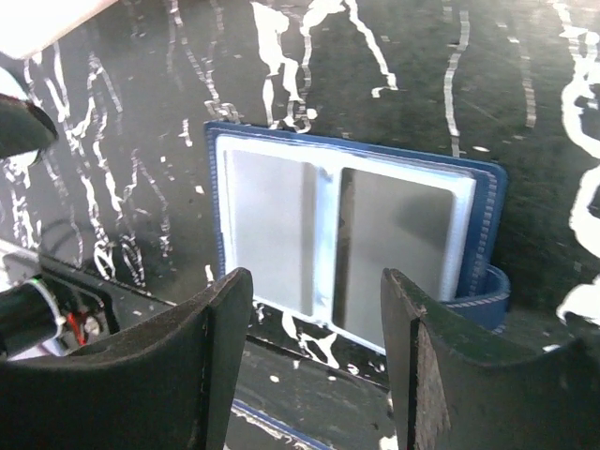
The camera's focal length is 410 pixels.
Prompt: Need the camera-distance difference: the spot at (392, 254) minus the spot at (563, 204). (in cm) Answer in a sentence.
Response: The distance from the camera to the spot at (392, 254) minus the distance to the spot at (563, 204) comes out to 3.6 cm.

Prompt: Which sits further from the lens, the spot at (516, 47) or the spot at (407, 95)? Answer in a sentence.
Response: Seen from the camera, of the spot at (407, 95) and the spot at (516, 47) the further one is the spot at (407, 95).

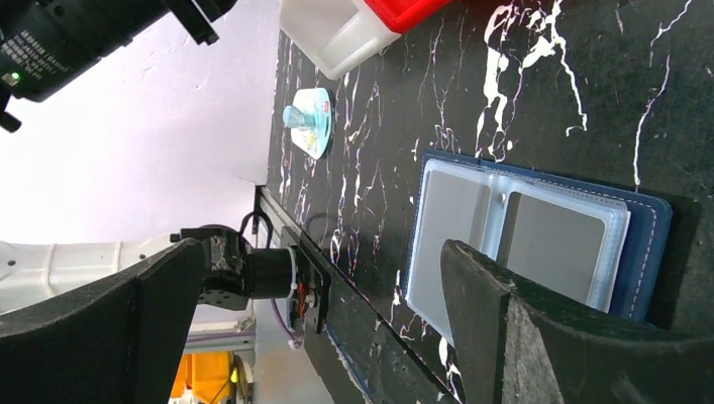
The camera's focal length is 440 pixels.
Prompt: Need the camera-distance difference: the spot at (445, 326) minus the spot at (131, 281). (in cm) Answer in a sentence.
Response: The distance from the camera to the spot at (445, 326) minus the distance to the spot at (131, 281) comes out to 14.3 cm.

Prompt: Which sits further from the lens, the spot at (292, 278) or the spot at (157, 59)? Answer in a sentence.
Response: Seen from the camera, of the spot at (157, 59) and the spot at (292, 278) the further one is the spot at (157, 59).

